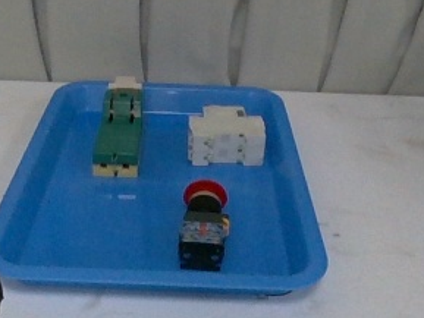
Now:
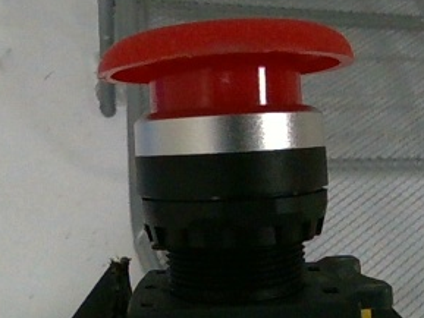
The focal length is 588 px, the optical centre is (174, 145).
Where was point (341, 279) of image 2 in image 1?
on the gripper
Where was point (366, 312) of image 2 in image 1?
on the gripper
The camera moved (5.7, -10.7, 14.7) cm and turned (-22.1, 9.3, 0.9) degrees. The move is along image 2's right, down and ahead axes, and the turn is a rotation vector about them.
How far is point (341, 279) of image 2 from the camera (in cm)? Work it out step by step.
In image 1: it moves with the camera, so can't triangulate
Estimated depth: about 9.2 cm
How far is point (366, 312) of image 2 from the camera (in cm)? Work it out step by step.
In image 1: it moves with the camera, so can't triangulate
Estimated depth: about 8.8 cm
